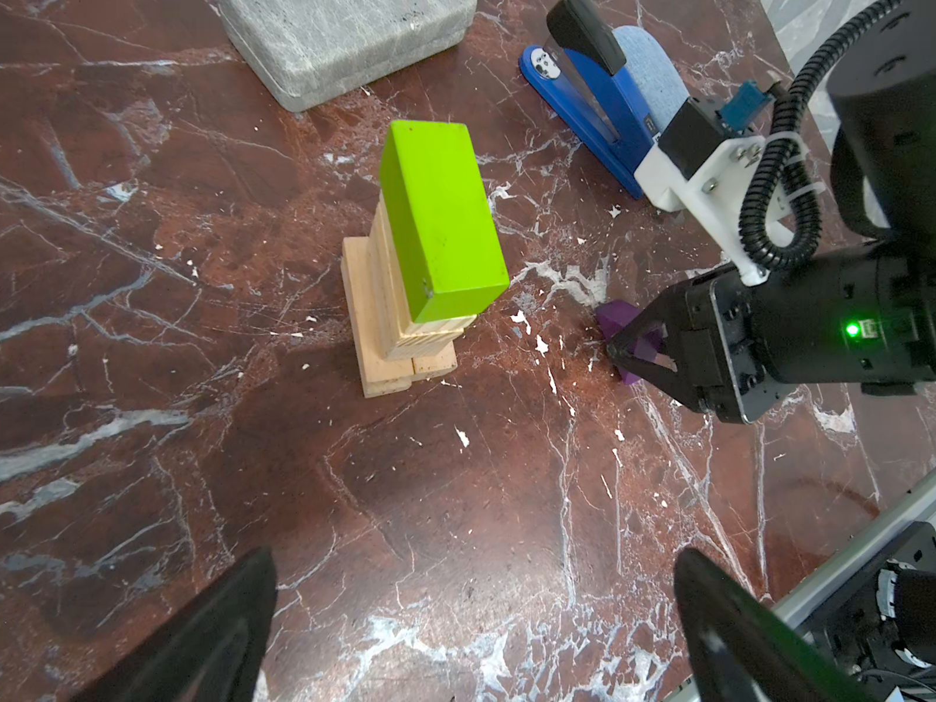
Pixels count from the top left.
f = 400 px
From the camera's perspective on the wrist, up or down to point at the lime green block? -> up
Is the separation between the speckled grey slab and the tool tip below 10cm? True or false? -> false
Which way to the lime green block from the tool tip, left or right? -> left
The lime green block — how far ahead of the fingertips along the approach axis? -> 7.4cm
